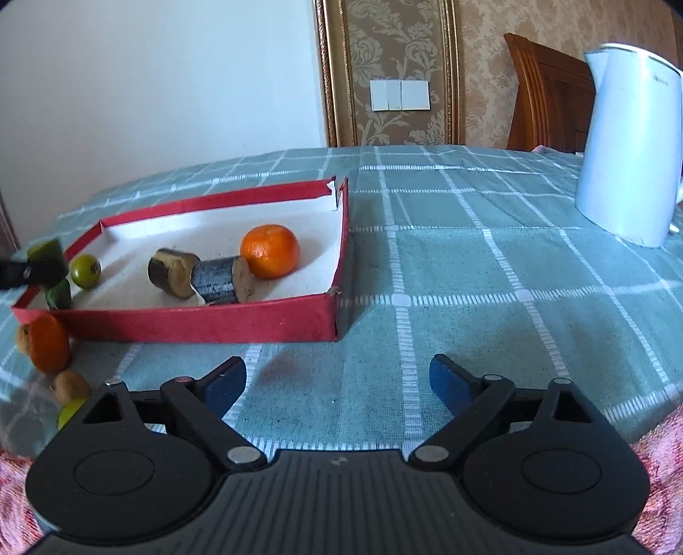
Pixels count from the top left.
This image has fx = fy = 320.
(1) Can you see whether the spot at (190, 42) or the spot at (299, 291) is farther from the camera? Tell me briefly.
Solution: The spot at (190, 42) sits farther back.
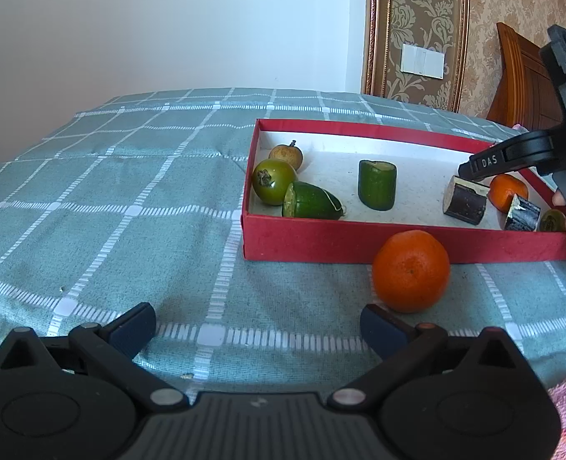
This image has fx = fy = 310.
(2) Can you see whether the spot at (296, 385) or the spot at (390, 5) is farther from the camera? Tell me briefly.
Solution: The spot at (390, 5) sits farther back.
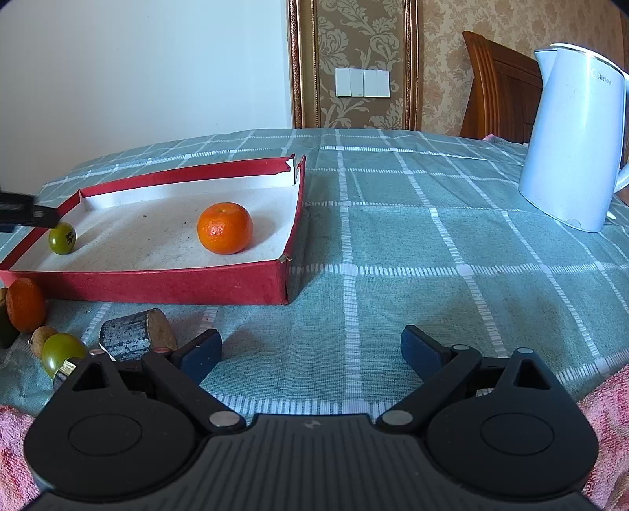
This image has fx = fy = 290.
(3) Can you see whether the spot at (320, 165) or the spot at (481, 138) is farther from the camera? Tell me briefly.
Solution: The spot at (481, 138) sits farther back.
